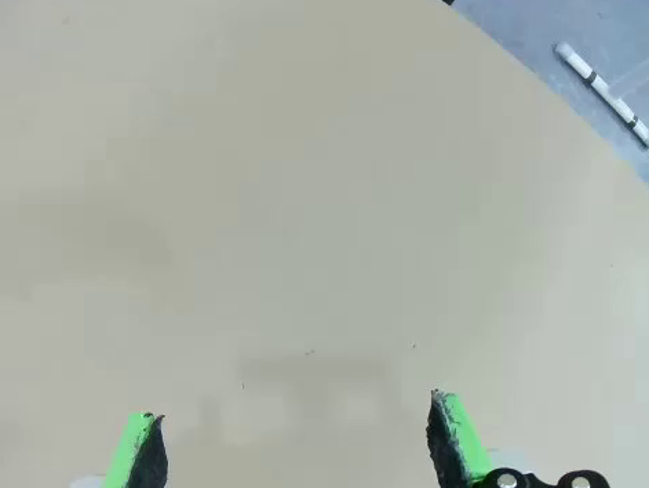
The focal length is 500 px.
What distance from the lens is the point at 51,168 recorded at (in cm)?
24.8

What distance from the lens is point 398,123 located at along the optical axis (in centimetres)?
29.8

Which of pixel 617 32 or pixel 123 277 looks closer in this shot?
pixel 123 277

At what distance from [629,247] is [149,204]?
330 millimetres

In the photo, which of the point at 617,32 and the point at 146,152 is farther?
the point at 617,32

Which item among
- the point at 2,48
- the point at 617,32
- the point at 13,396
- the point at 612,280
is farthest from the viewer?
the point at 617,32

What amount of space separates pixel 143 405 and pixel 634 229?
0.356 metres

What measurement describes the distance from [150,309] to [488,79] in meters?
0.265

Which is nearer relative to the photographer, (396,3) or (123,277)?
(123,277)

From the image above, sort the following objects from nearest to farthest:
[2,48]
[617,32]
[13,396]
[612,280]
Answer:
[13,396] < [2,48] < [612,280] < [617,32]

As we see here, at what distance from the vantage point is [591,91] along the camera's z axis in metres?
1.292

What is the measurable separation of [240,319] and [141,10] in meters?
0.205

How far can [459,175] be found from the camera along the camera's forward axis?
11.82 inches

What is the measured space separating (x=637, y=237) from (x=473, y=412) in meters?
0.193

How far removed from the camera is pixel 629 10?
1448mm

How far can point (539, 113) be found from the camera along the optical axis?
12.86 inches

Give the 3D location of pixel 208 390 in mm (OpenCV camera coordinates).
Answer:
(-60, 75, 243)

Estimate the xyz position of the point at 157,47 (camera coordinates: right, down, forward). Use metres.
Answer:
(-0.100, -0.122, 0.276)

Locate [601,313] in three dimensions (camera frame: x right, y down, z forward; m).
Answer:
(0.193, 0.045, 0.306)

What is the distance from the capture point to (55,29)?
26.5 centimetres

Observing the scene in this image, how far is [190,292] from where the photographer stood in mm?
252

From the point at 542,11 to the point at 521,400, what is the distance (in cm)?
143.5

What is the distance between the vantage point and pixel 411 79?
307mm
